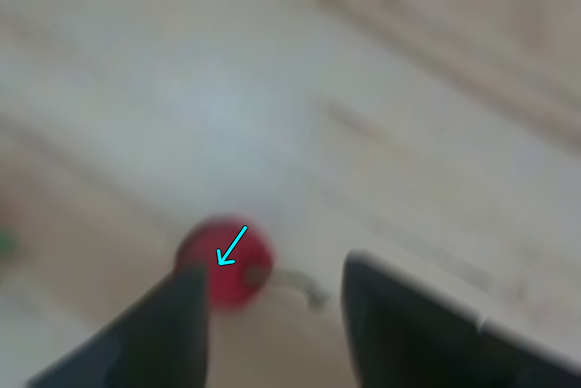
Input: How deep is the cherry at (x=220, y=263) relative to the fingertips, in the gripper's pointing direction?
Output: 2.4cm
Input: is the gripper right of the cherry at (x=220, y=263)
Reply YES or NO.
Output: YES
